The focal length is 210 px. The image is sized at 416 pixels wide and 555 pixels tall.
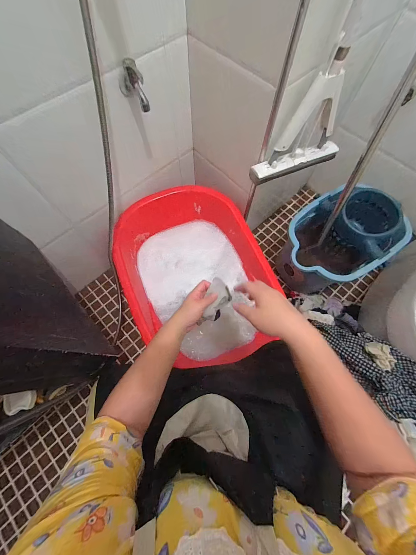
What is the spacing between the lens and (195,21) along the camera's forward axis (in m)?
0.540

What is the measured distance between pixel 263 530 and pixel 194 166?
39.50 inches

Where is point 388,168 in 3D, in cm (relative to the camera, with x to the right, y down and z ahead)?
(72.4, -43.2, 88.0)

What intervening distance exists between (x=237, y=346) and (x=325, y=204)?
0.582m

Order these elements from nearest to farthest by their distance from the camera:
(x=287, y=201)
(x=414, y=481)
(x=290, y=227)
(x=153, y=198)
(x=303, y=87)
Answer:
(x=414, y=481) < (x=303, y=87) < (x=290, y=227) < (x=153, y=198) < (x=287, y=201)

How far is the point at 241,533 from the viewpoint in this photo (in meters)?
0.201

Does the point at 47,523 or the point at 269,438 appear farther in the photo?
the point at 269,438

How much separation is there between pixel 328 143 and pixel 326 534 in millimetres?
832

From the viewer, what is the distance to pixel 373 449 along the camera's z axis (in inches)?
10.06

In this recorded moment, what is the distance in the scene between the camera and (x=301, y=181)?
114.9 cm

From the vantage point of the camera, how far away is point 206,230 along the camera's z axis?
89.0cm

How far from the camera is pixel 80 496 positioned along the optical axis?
196mm

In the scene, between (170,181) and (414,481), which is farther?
(170,181)

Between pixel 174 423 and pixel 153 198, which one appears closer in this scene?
pixel 174 423

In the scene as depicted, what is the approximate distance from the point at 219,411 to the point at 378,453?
0.268m

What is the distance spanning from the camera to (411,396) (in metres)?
0.466

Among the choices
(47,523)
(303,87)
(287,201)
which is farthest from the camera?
(287,201)

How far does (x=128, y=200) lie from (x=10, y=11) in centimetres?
71.3

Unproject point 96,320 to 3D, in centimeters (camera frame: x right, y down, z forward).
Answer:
(-47.9, 18.9, 88.6)

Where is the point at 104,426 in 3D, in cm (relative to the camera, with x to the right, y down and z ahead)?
(-15.2, 21.9, 29.5)

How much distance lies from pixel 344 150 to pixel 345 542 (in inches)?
42.82

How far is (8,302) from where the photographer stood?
1.224 feet

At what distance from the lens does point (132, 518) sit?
0.195 meters
